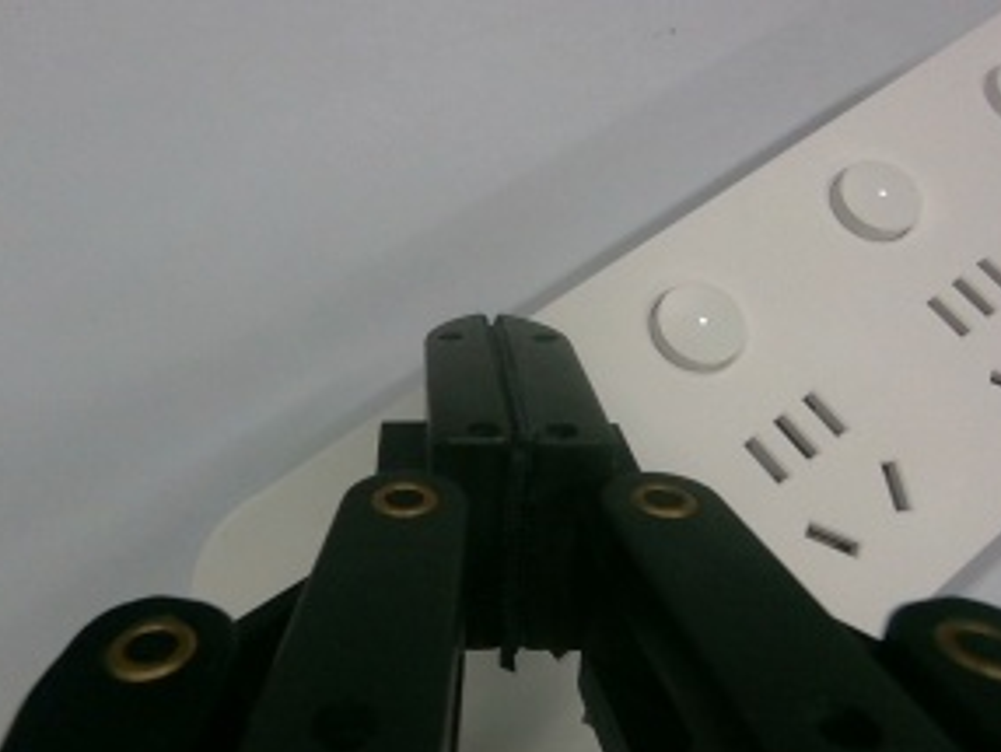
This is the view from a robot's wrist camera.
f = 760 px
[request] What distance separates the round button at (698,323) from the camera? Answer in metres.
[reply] 0.118
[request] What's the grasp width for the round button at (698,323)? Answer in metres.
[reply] 0.015
